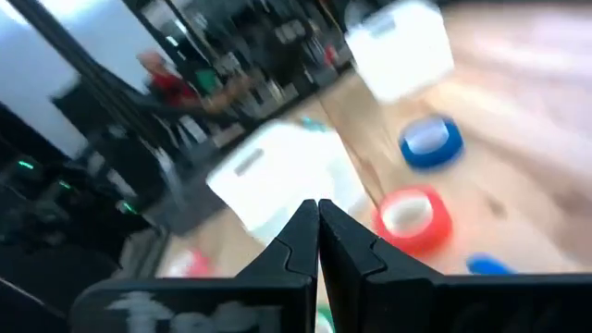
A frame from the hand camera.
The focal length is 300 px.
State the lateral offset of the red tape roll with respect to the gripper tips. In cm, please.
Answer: Right 9.7 cm.
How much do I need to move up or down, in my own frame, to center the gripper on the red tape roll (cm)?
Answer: Down 8.5 cm.
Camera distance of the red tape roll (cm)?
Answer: Approx. 27.5 cm.
